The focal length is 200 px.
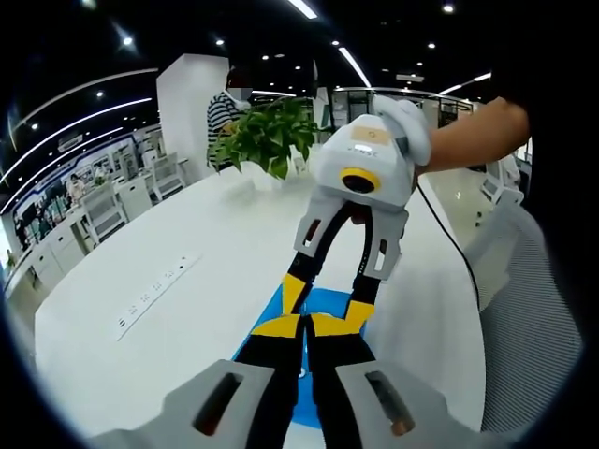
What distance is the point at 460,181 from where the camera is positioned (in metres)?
2.922

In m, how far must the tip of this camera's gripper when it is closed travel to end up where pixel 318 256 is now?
0.069

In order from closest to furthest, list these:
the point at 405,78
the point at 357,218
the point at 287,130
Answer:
the point at 357,218
the point at 287,130
the point at 405,78

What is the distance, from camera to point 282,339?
0.079 m

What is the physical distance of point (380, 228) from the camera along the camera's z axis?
0.160 metres

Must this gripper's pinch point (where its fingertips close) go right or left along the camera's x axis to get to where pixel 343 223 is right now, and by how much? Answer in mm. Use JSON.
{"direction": "right", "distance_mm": 33}

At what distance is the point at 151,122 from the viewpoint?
11.474 ft

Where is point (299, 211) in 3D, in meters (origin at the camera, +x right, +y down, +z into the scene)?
(-0.014, -0.040, 0.560)

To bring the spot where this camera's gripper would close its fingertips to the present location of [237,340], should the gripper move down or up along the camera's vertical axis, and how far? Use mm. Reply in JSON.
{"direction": "down", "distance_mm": 105}

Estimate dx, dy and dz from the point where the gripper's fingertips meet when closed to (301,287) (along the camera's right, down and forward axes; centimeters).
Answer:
(-0.5, -0.4, 5.3)

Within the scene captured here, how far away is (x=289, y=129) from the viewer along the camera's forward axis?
1.910 feet

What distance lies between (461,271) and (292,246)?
363 mm

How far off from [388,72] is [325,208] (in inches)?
234.27

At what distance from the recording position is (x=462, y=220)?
1.847 meters

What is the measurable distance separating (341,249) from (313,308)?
16.2 cm

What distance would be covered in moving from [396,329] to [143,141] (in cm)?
591.2

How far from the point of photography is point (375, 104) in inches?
4.84

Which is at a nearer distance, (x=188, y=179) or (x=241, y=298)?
(x=241, y=298)

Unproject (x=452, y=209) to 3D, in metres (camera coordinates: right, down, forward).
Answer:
(1.991, -0.227, 2.106)

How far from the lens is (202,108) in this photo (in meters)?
2.391

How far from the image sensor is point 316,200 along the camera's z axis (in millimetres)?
182

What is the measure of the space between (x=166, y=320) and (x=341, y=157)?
14.32 inches

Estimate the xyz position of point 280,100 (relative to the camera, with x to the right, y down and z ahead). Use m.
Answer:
(-0.083, -0.441, 0.594)

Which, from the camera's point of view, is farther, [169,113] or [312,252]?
[169,113]

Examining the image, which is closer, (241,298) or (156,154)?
(241,298)

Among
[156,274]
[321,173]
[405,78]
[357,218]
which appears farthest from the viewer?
[405,78]

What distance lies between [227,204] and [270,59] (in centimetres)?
448.5
